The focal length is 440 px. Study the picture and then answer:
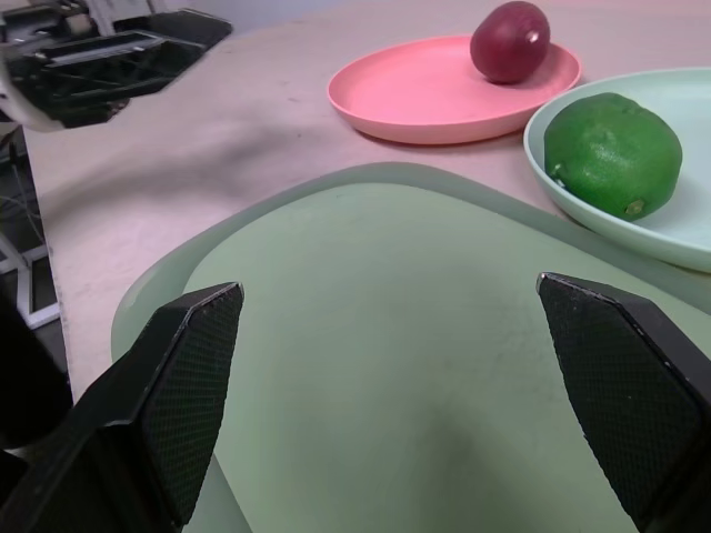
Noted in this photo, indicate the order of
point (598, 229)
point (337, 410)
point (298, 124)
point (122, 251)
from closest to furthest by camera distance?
point (337, 410)
point (598, 229)
point (122, 251)
point (298, 124)

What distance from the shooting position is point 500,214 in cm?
23.6

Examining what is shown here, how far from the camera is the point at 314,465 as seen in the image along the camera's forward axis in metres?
0.148

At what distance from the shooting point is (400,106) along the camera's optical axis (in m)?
0.375

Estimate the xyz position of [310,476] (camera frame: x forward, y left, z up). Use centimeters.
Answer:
(14.5, 1.3, -7.0)

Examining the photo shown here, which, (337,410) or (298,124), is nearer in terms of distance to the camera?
(337,410)

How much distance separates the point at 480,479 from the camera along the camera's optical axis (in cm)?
13.6

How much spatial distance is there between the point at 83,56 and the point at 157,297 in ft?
0.387

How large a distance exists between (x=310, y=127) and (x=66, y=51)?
200mm

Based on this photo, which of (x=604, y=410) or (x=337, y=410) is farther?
(x=337, y=410)

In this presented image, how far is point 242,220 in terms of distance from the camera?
27.1 cm

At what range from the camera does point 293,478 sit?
0.479ft

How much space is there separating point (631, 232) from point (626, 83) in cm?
17.7

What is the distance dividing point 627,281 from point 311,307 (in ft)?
0.455

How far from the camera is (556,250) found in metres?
0.208

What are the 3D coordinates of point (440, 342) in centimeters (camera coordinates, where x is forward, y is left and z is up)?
(18.0, -3.7, -3.1)

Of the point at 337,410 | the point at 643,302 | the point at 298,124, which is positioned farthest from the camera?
the point at 298,124

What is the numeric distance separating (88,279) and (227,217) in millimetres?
89

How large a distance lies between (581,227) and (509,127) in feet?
0.339

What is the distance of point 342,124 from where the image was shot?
367 mm

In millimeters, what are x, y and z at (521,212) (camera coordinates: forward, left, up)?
(236, -93, 29)

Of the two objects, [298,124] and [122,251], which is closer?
[122,251]

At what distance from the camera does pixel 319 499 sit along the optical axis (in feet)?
0.458
